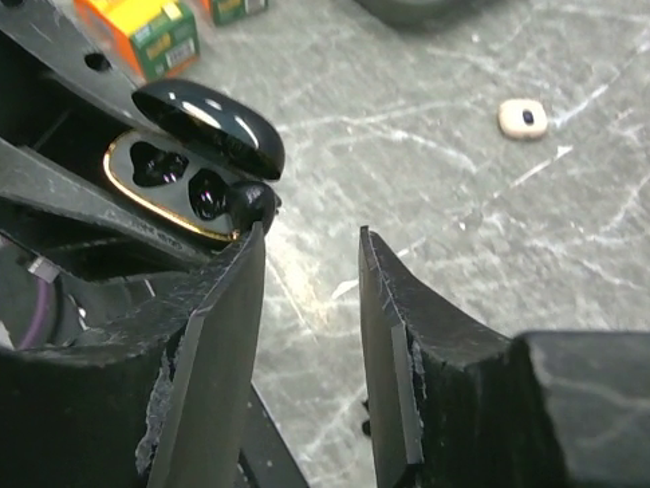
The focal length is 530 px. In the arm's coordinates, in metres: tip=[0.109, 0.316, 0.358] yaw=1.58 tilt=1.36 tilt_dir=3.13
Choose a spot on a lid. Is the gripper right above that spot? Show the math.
Lid: at (188, 109)
Where the gripper would land: (296, 383)
Offset right in the picture ~ -0.037 m
Offset up in the picture ~ 0.037 m
Picture right, in the arm's axes = (cos(yaw), sin(yaw)) = (cos(1.58), sin(1.58)) = (-0.009, 1.000)
Picture up, in the arm's axes = (-sin(yaw), cos(yaw)) = (-1.000, -0.009)
Move = offset right * picture right + offset up * picture up = -0.037 * (-0.009, 1.000) + 0.037 * (-1.000, -0.009) = (-0.037, -0.037) m
New position = tip + move = (0.109, 0.316) + (-0.037, -0.037) = (0.072, 0.279) m
Length of the move = sqrt((-0.037)**2 + (-0.037)**2) = 0.052 m
Lined up (within 0.02 m)? 0.052 >= 0.02, so no
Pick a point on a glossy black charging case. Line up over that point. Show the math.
Glossy black charging case: at (203, 172)
Where the gripper would land: (296, 383)
Offset right in the picture ~ -0.034 m
Offset up in the picture ~ 0.026 m
Picture right, in the arm's axes = (cos(yaw), sin(yaw)) = (cos(1.58), sin(1.58)) = (-0.009, 1.000)
Picture up, in the arm's axes = (-sin(yaw), cos(yaw)) = (-1.000, -0.009)
Move = offset right * picture right + offset up * picture up = -0.034 * (-0.009, 1.000) + 0.026 * (-1.000, -0.009) = (-0.026, -0.034) m
New position = tip + move = (0.109, 0.316) + (-0.026, -0.034) = (0.083, 0.282) m
Length of the move = sqrt((-0.026)**2 + (-0.034)**2) = 0.043 m
Lined up already (within 0.02 m)? 0.043 >= 0.02, so no
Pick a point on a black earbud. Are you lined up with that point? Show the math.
Black earbud: at (158, 166)
Where the gripper would land: (296, 383)
Offset right in the picture ~ -0.049 m
Offset up in the picture ~ 0.028 m
Picture right, in the arm's axes = (cos(yaw), sin(yaw)) = (cos(1.58), sin(1.58)) = (-0.009, 1.000)
Picture up, in the arm's axes = (-sin(yaw), cos(yaw)) = (-1.000, -0.009)
Move = offset right * picture right + offset up * picture up = -0.049 * (-0.009, 1.000) + 0.028 * (-1.000, -0.009) = (-0.028, -0.049) m
New position = tip + move = (0.109, 0.316) + (-0.028, -0.049) = (0.081, 0.267) m
Length of the move = sqrt((-0.028)**2 + (-0.049)**2) = 0.056 m
Lined up (within 0.02 m)? 0.056 >= 0.02, so no
